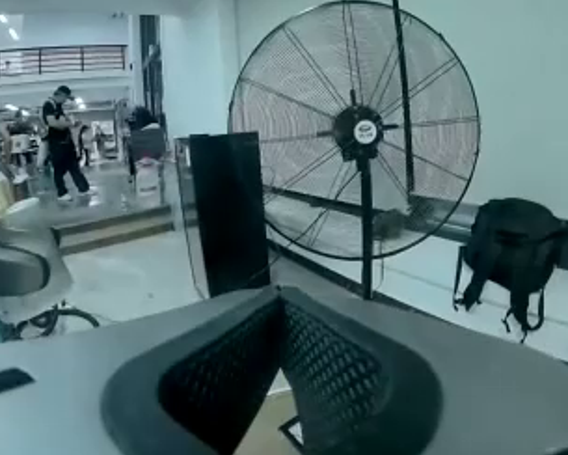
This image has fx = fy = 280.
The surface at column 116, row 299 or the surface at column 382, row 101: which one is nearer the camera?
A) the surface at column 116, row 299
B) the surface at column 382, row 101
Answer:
B
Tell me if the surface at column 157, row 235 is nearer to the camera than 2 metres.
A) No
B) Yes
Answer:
A
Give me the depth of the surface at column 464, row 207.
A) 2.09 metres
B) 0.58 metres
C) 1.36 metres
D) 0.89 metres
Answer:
C
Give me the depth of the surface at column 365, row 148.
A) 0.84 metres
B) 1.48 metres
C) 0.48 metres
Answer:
A
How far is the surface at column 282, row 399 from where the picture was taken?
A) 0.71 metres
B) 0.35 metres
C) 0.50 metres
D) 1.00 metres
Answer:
A
